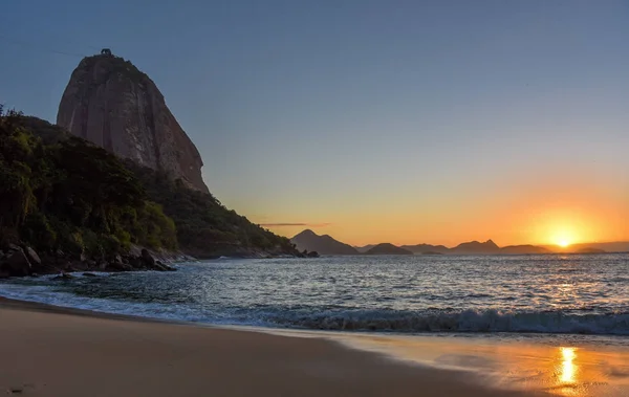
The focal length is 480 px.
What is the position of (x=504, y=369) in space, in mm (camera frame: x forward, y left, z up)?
(6883, -2723, -2446)

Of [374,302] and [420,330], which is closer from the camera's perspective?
[420,330]

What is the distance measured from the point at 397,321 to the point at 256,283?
18619 mm

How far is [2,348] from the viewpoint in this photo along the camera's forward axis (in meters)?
7.25

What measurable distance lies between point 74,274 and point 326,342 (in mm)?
31044

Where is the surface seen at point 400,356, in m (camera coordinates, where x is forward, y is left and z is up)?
(7.85, -1.41, -2.58)

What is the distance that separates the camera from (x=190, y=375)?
20.1 ft

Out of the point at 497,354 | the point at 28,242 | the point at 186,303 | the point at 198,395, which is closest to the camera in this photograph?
the point at 198,395

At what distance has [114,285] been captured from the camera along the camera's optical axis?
26297 millimetres

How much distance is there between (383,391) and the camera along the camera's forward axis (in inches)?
220

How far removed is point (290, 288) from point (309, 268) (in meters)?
38.5

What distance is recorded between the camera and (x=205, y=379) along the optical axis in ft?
19.4

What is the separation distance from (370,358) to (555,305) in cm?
1107

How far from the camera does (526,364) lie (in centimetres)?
729

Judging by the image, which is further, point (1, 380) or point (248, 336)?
point (248, 336)

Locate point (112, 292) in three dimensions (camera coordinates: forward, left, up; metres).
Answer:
(21.62, 9.07, -4.24)

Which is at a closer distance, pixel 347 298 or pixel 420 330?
pixel 420 330

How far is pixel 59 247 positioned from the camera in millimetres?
43156

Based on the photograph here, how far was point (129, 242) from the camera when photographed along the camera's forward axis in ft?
199

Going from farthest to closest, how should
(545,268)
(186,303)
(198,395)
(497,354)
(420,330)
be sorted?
(545,268), (186,303), (420,330), (497,354), (198,395)

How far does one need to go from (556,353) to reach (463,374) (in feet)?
9.32

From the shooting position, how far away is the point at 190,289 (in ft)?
81.4

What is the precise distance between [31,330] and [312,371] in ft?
19.8
